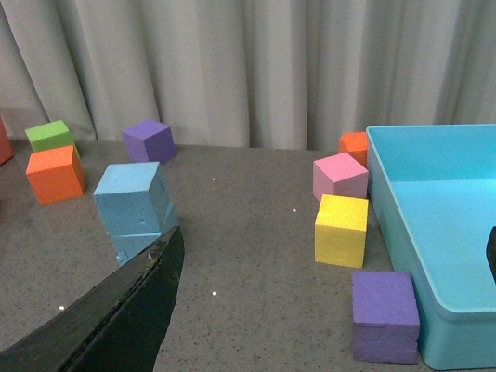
Input: In a horizontally flipped, selfie-style version of this photo, is the blue block seen at column 131, row 195 on the left or right?
a: right
b: left
Output: a: right
Input: A hand sweeping in sideways from the right side of the frame would come level with which one first, the purple cube seen at column 385, row 304 or the blue block seen at column 131, row 195?
a: the blue block
b: the purple cube
Output: b: the purple cube
Input: Relative to the purple cube seen at column 385, row 304, is the camera's pointing error a leftward one?
a: yes
b: no
Output: a: yes
Input: If the yellow cube seen at column 341, row 220 were pushed a little toward the left edge of the frame, would it get farther from the centre?
a: yes
b: no
Output: b: no
Input: Which way should the gripper drift, left or right, to steer clear of the teal bin seen at column 447, row 183?
a: left
b: right
Output: a: left
